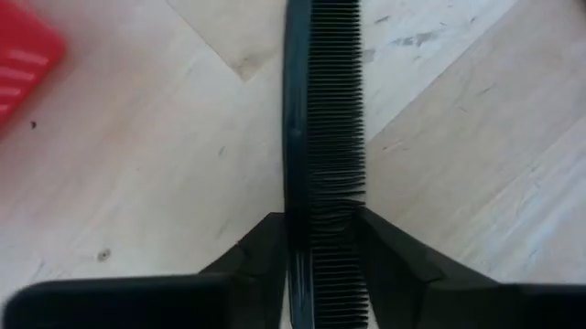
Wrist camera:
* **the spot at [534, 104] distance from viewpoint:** 93 mm
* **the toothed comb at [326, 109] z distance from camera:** 95 mm
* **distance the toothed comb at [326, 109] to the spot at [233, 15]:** 41 mm
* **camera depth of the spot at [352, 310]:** 99 mm
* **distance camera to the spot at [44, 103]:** 99 mm
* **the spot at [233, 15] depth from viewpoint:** 91 mm
